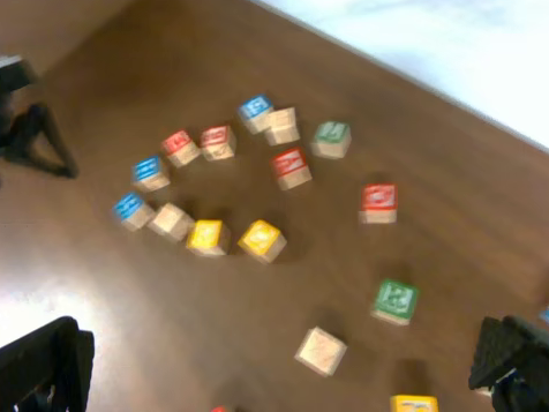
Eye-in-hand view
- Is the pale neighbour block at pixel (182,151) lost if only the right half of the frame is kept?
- Yes
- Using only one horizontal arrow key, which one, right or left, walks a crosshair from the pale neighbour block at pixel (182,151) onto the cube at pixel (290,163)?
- Right
